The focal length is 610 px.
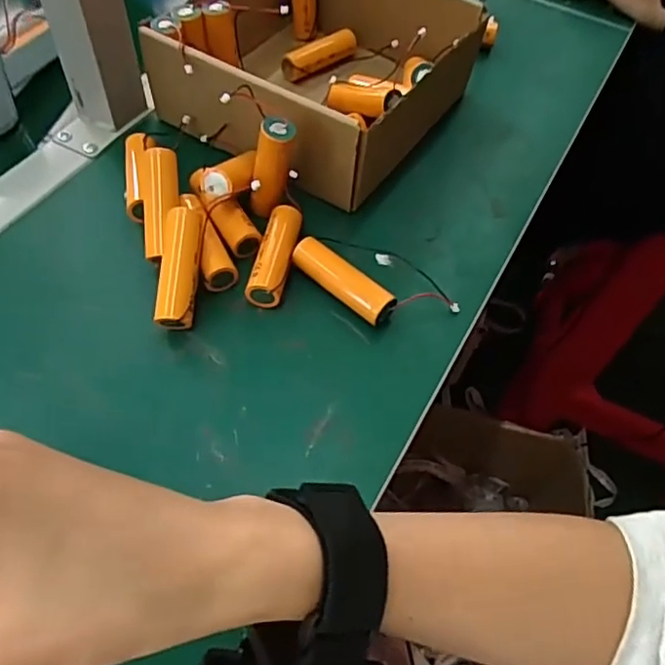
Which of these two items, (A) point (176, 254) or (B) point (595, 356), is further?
(B) point (595, 356)

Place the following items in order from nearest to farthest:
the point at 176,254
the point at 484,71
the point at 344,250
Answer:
the point at 176,254 → the point at 344,250 → the point at 484,71

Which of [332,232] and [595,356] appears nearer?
[332,232]

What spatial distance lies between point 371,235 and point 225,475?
0.196 metres

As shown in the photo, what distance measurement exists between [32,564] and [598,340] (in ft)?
2.958

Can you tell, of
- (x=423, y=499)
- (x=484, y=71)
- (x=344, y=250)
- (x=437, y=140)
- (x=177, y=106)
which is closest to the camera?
(x=344, y=250)

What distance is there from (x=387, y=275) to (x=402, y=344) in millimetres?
54

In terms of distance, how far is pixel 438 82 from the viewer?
450 mm

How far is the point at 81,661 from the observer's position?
6.23 inches

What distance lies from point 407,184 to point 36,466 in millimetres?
367

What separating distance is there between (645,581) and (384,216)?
0.285 metres

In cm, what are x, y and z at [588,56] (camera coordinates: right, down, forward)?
(24.8, -26.8, 58.8)

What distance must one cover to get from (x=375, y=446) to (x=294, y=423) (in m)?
0.047

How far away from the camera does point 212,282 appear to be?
0.373 meters

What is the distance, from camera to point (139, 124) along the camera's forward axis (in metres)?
0.476

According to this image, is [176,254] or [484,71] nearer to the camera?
[176,254]

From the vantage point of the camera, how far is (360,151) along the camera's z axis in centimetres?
39.0

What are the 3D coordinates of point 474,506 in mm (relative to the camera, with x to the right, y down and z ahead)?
(199, 244, 849)

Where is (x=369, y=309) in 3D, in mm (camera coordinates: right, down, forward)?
(22, -14, 369)

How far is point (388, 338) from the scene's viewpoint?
0.378 meters

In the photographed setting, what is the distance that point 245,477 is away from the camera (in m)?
0.318

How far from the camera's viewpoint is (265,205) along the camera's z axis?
1.347 feet

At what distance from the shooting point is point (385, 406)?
34.7cm
